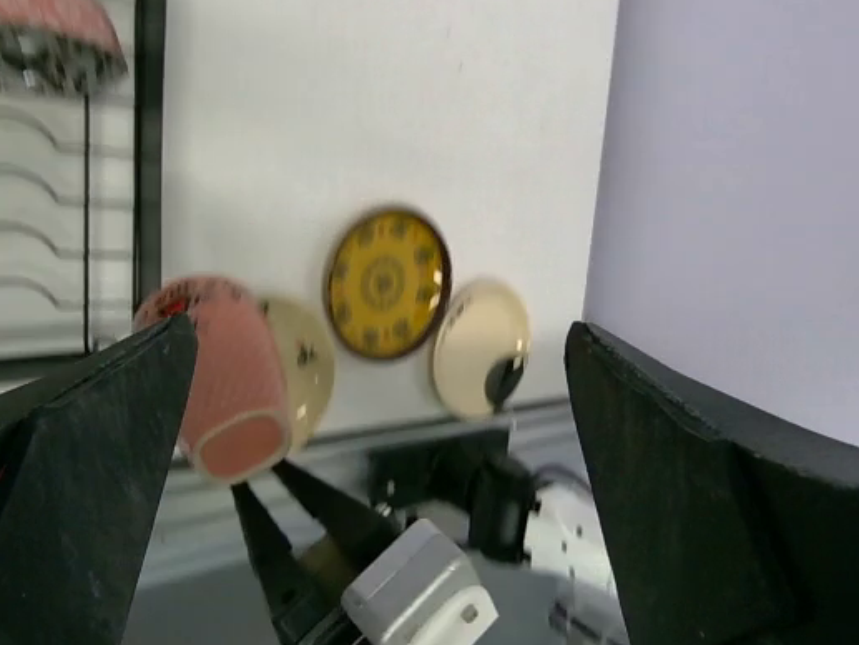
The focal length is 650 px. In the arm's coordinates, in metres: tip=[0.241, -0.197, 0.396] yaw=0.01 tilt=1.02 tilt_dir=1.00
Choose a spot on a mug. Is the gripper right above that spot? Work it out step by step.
Mug: at (235, 433)
Spot straight below the gripper: (21, 242)
Error right in the picture ≈ 0.032 m
Error up in the picture ≈ -0.069 m
Picture right, in the arm's axes = (cos(yaw), sin(yaw)) = (cos(0.01), sin(0.01)) = (1.000, 0.010)
Picture up, in the arm's axes = (-sin(yaw), cos(yaw)) = (-0.010, 1.000)
Move = error right × picture right + error up × picture up = 0.032 × (1.000, 0.010) + (-0.069) × (-0.010, 1.000) = (0.033, -0.069) m
Target = tip + move = (0.241, -0.197) + (0.033, -0.069) = (0.274, -0.266) m
Distance to move = √(0.033² + (-0.069)²) = 0.076 m
Lined up (within 0.02 m)? 0.076 ≥ 0.02, so no
